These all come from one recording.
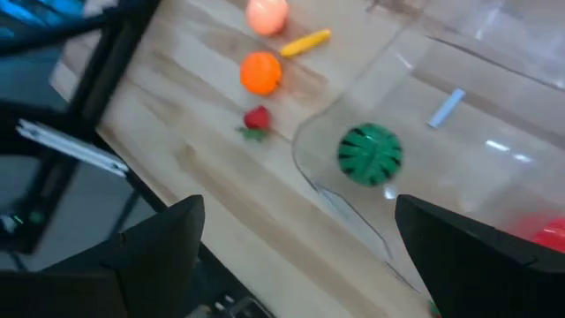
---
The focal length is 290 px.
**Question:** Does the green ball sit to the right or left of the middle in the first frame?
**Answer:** right

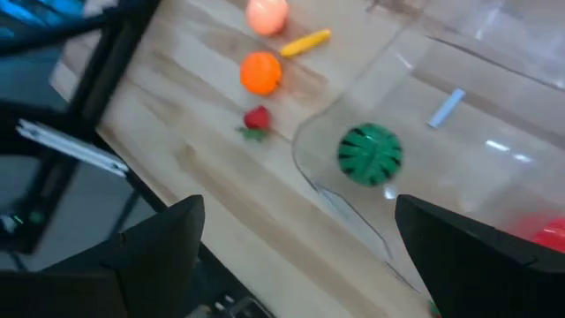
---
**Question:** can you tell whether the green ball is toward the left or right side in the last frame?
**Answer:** right

